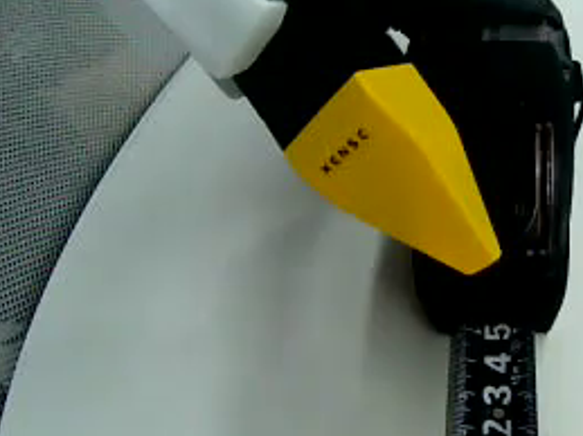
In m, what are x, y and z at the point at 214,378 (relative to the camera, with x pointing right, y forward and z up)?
(-0.031, 0.169, -0.057)

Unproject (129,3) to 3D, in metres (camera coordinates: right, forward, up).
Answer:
(-0.148, 0.354, 0.169)

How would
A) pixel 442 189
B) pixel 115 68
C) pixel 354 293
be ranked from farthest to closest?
pixel 115 68, pixel 354 293, pixel 442 189

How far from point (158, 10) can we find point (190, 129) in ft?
0.65

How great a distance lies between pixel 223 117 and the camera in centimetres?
28.3

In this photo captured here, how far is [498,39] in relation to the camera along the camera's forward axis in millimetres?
99

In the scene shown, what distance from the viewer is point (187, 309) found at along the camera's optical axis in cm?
19.6

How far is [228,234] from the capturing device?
214 mm

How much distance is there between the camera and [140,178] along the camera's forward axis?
0.28 m

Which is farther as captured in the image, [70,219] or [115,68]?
[115,68]

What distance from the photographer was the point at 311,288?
17.6 centimetres

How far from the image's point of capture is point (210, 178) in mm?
247

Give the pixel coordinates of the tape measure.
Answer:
(518, 120)

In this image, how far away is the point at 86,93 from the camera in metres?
0.33

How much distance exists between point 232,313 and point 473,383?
10.1 cm

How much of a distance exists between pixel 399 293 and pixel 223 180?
0.12 m

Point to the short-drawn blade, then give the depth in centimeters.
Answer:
[491,401], 10.6 centimeters

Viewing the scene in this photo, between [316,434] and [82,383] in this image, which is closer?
[316,434]

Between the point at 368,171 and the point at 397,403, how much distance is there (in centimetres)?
7.7
